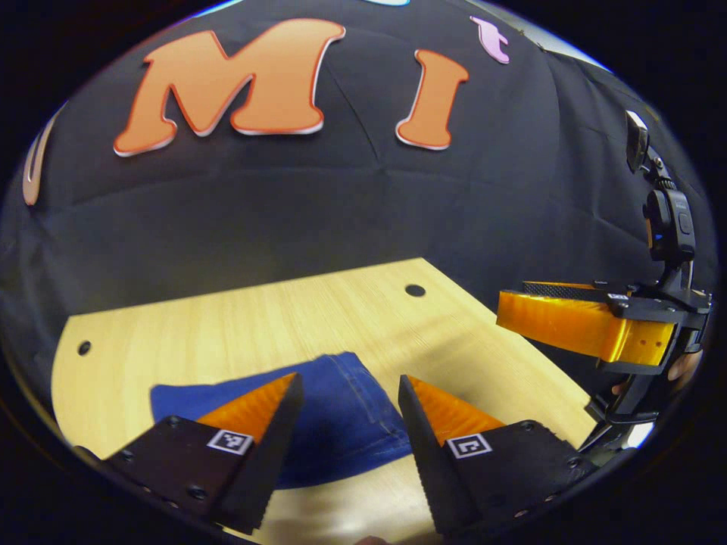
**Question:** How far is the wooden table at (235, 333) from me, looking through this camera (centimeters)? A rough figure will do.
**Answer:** Approx. 38 centimeters

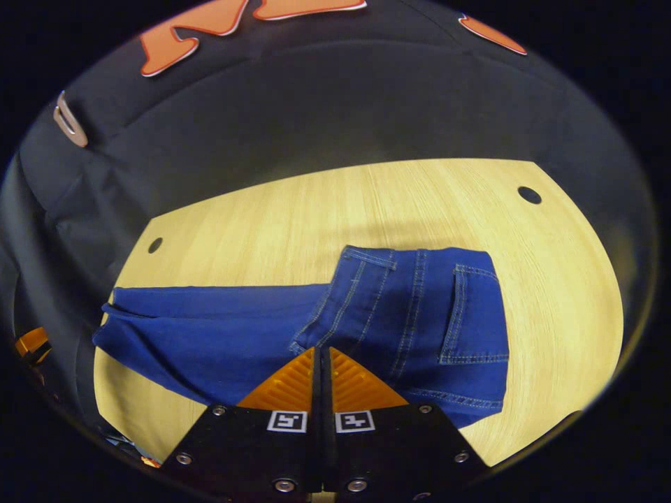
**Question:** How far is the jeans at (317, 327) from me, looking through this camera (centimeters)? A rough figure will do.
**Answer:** Approx. 21 centimeters

